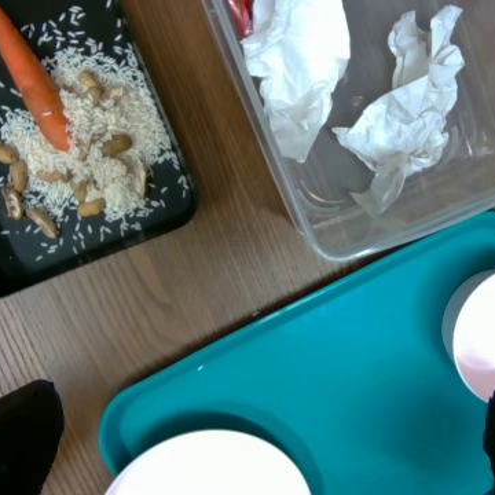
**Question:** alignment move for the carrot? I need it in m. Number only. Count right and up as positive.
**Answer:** (-0.170, 0.034)

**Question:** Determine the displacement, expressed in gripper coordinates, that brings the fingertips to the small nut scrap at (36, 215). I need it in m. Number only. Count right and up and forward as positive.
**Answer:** (-0.189, -0.058, 0.255)

